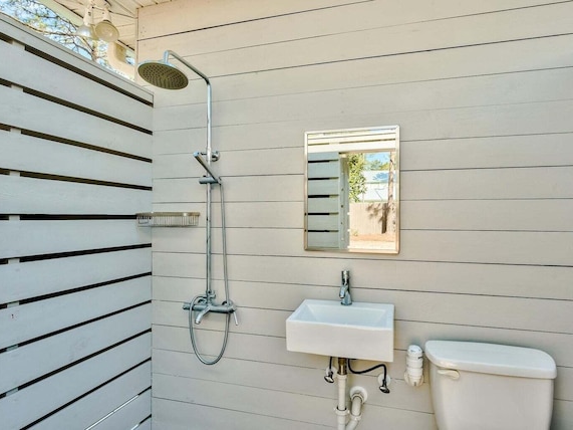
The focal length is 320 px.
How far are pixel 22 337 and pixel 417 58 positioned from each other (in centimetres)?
199

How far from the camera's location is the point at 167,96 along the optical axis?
74.2 inches

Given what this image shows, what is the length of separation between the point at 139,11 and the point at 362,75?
1.37 m

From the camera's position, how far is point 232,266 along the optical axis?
1.74 meters

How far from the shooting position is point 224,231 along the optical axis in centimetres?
173

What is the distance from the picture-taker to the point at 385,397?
152cm

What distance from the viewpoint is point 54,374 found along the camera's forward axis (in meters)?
1.38

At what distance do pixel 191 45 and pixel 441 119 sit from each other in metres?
1.39

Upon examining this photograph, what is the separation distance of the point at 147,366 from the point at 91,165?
1.13 meters

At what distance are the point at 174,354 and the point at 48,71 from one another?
1485 mm

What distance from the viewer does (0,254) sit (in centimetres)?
120

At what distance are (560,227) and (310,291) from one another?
1.11 meters

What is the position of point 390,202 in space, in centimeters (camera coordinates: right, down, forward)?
(49, -6, 151)

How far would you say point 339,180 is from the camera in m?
1.61

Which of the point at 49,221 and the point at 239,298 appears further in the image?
the point at 239,298

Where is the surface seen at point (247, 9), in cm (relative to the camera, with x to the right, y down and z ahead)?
(-20, -108, 173)

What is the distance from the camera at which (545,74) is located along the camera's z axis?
1.33 metres

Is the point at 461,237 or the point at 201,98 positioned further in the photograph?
the point at 201,98

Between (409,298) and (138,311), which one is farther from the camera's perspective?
(138,311)

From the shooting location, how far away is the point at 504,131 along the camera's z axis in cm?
137

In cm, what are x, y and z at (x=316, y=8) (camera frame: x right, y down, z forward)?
(15, -103, 162)
